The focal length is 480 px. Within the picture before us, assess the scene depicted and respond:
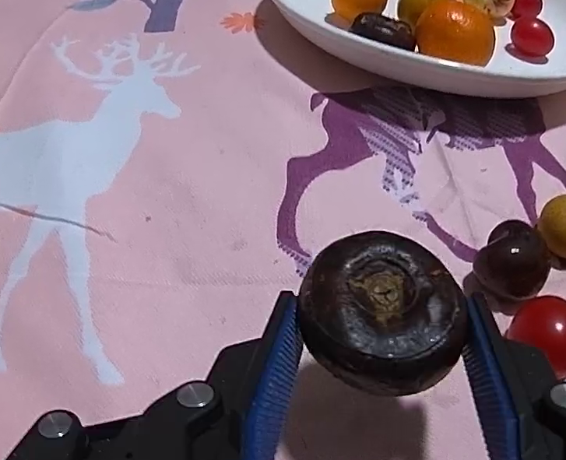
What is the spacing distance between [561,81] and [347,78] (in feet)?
0.403

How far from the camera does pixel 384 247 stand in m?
0.117

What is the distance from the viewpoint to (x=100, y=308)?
0.563 ft

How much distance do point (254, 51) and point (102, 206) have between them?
0.145 meters

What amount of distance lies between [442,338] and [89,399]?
0.118 m

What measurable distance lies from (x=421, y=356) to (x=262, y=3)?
0.308 m

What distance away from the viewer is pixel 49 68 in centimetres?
27.2

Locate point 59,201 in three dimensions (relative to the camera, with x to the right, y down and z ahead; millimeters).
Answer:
(-104, -11, 204)

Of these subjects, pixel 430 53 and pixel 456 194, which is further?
pixel 430 53

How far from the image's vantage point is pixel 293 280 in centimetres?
18.1

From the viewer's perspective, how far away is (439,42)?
23.6 centimetres

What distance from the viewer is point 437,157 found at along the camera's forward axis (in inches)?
8.87

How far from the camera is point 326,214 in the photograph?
20.2cm

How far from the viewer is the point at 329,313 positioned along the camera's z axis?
0.109 metres

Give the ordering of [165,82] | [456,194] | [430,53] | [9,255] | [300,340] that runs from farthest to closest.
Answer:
[165,82]
[430,53]
[456,194]
[9,255]
[300,340]

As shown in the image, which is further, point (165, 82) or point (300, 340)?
point (165, 82)

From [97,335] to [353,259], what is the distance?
104 millimetres

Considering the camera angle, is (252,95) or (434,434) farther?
(252,95)

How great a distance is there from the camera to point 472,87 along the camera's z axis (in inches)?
8.84

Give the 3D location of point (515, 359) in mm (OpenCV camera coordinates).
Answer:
(45, 27, 85)

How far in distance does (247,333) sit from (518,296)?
101 mm

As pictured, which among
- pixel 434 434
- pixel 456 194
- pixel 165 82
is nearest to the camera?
pixel 434 434

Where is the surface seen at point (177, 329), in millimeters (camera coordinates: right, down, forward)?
(-39, 36, 168)
